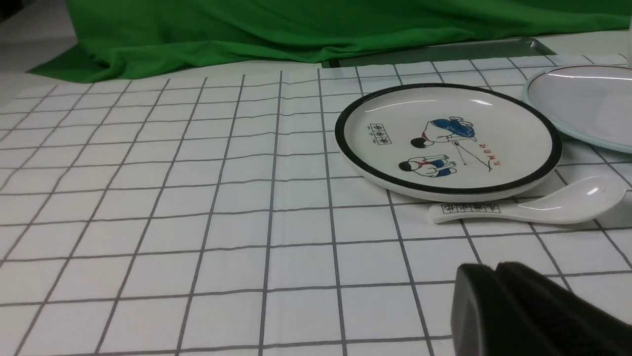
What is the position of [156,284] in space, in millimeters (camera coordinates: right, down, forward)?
(-107, 67, 297)

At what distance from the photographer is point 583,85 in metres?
0.48

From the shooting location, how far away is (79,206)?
36.8cm

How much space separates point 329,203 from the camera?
35.4cm

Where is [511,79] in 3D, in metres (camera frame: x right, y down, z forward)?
(0.225, -0.121, 0.520)

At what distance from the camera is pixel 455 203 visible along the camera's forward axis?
33.3 cm

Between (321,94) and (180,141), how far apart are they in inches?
6.64

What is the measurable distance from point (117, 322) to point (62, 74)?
1.472ft

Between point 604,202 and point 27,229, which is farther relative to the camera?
point 27,229

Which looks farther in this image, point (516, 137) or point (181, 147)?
point (181, 147)

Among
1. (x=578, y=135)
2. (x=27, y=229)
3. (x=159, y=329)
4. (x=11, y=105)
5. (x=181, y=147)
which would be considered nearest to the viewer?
(x=159, y=329)

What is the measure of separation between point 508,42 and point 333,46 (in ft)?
0.79

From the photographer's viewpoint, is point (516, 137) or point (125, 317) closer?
point (125, 317)

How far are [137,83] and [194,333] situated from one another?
40.3 cm

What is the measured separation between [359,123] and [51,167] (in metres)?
0.29

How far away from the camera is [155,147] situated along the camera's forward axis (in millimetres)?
438

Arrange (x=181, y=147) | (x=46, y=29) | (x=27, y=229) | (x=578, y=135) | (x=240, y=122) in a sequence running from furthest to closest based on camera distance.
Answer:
(x=46, y=29) → (x=240, y=122) → (x=181, y=147) → (x=578, y=135) → (x=27, y=229)

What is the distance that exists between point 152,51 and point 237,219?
341 millimetres

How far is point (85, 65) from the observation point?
61.4 centimetres

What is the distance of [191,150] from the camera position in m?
0.43

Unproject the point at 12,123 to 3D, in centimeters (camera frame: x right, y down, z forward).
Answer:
(-33.7, -6.6, 49.4)

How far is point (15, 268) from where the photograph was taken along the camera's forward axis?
315mm

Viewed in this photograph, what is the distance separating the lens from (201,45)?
593 millimetres
